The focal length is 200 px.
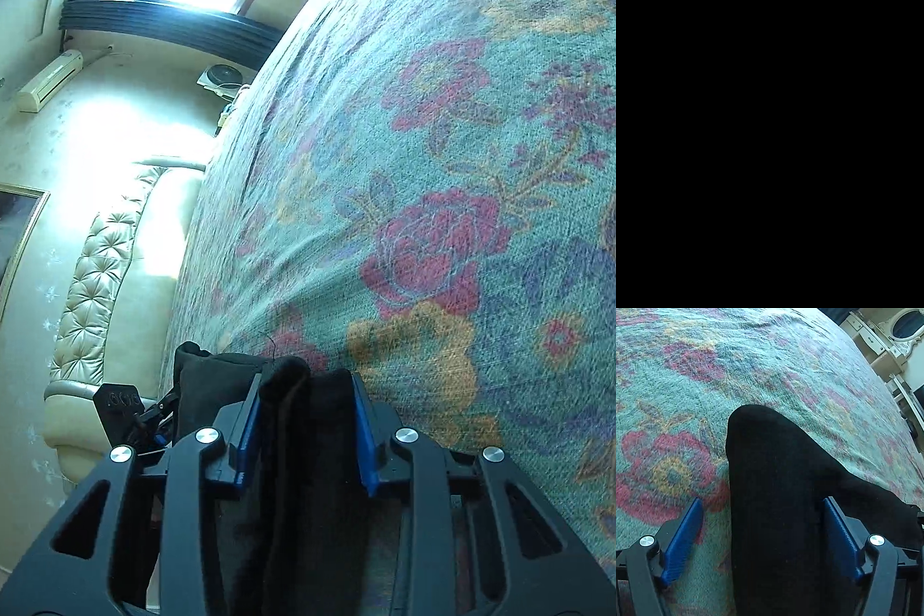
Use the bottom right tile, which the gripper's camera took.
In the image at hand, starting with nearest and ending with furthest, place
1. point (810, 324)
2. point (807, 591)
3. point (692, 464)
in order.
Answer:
point (807, 591)
point (692, 464)
point (810, 324)

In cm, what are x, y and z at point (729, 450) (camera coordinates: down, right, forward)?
(-0.7, -2.6, 12.7)

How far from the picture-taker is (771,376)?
24.5 centimetres

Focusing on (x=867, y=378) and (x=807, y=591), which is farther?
(x=867, y=378)

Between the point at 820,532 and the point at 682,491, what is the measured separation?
0.279ft

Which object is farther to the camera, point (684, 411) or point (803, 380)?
point (803, 380)

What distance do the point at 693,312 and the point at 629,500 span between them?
10.73 inches

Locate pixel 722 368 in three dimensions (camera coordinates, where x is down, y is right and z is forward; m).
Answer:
(-0.094, -0.047, 0.187)

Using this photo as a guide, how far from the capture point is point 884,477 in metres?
0.338

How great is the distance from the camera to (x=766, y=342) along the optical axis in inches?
11.72

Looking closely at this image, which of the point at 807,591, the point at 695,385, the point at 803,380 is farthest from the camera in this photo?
the point at 803,380

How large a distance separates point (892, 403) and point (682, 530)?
1.101 metres

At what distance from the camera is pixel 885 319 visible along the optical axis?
2.105 meters

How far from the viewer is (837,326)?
4.015ft

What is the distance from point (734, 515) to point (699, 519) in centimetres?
2.0

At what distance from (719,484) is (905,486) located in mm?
454

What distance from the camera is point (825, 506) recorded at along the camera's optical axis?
0.400 feet

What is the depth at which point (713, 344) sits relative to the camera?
198 mm

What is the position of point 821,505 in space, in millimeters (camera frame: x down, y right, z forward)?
(29, 33, 128)

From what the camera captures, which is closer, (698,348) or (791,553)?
(791,553)

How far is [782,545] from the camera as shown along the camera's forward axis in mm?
100

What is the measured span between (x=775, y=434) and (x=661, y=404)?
82mm

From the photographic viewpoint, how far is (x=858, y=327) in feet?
6.870
